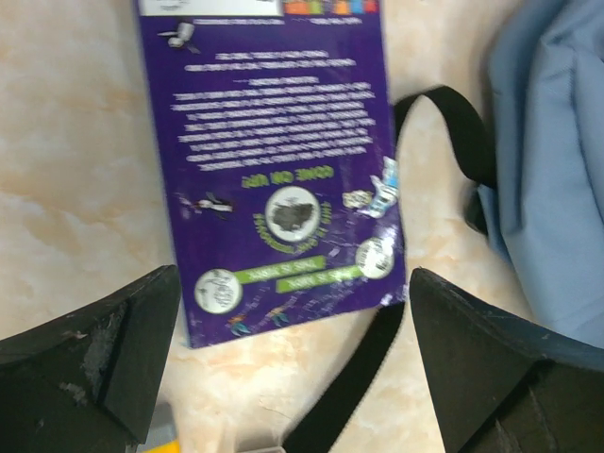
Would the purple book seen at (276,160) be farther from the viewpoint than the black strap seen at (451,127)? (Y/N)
N.
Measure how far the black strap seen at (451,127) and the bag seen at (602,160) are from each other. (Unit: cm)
About 9.0 cm, straight-line.
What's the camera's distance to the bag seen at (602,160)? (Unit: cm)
Maybe 24.9 cm.
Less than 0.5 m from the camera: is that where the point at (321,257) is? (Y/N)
Y.
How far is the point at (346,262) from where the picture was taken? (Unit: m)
The point at (346,262) sits about 0.234 m away.
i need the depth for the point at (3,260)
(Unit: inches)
7.5 in.
